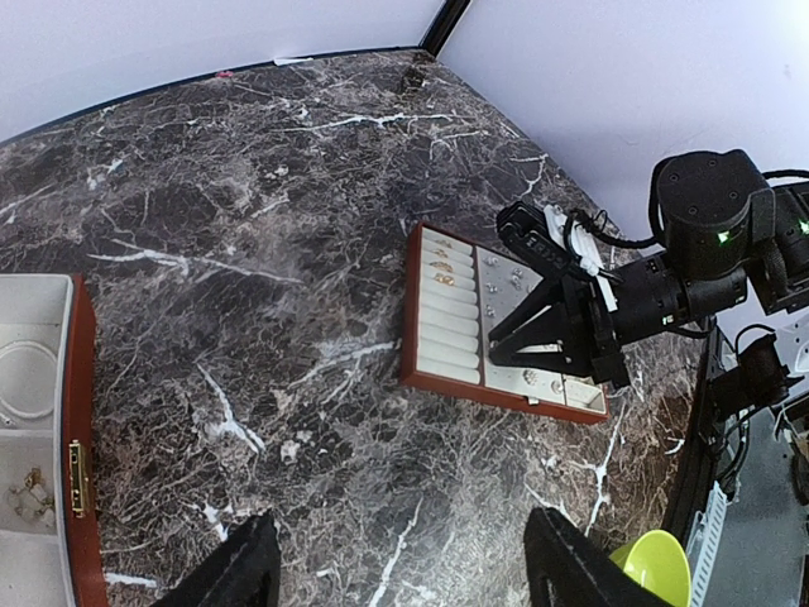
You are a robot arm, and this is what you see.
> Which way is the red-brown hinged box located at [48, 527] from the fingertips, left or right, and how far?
19.7 cm left
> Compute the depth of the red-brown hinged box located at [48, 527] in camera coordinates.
About 16.7 cm
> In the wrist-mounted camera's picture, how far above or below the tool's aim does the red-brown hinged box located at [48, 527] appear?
9.6 cm down
